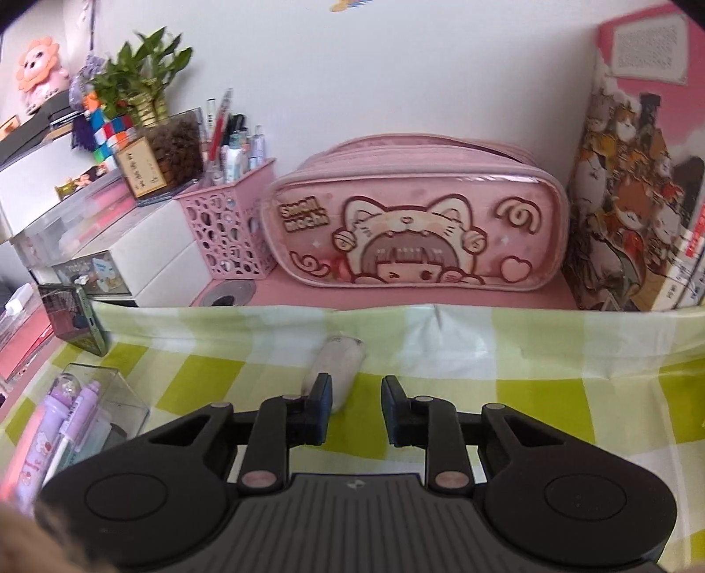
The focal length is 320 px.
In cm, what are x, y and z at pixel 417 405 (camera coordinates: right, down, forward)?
(2.0, 3.1, 9.9)

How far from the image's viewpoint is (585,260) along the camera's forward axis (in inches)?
7.76

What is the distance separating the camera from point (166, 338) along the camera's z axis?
0.800 feet

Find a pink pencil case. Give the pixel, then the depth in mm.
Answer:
(413,220), 205 mm

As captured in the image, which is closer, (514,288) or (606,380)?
(606,380)

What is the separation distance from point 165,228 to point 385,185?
199 mm

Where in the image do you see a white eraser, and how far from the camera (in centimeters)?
(339,364), 18.9 centimeters

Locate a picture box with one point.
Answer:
(631,212)

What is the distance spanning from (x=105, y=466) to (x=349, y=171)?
0.195 m

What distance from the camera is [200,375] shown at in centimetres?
21.5

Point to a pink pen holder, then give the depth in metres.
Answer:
[229, 233], 0.277 metres

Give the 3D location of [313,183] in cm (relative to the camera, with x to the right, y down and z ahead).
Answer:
(-2.7, -8.1, 20.4)

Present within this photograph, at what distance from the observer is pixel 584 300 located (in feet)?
0.631

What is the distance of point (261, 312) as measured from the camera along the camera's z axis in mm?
213

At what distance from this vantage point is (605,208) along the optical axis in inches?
6.61

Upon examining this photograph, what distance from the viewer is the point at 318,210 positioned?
21.6 centimetres

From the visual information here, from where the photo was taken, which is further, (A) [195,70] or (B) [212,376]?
(A) [195,70]

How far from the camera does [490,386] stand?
0.170 meters

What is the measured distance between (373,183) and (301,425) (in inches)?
6.06

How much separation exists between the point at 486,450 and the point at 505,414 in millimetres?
11

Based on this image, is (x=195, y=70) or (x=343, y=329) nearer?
(x=343, y=329)
